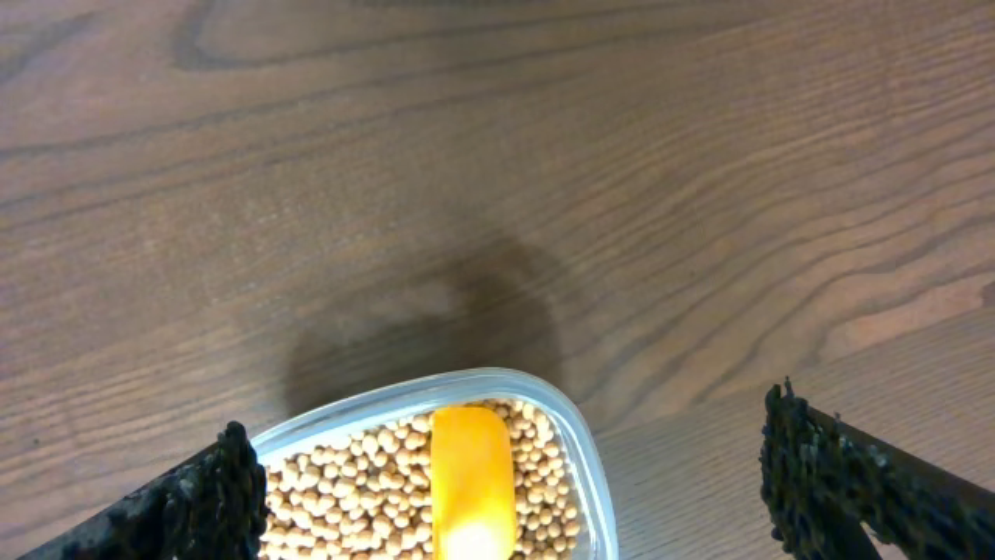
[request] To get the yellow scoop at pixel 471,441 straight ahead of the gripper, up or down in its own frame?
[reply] down
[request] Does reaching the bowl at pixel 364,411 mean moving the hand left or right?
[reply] left
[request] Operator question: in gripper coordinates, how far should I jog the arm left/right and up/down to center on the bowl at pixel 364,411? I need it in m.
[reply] left: 0.052m; down: 0.061m
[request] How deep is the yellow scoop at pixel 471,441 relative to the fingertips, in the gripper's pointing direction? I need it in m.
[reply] 0.076m
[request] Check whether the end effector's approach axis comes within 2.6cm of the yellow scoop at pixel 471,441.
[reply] no
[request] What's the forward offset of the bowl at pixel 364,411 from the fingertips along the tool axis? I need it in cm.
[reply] 8.8cm
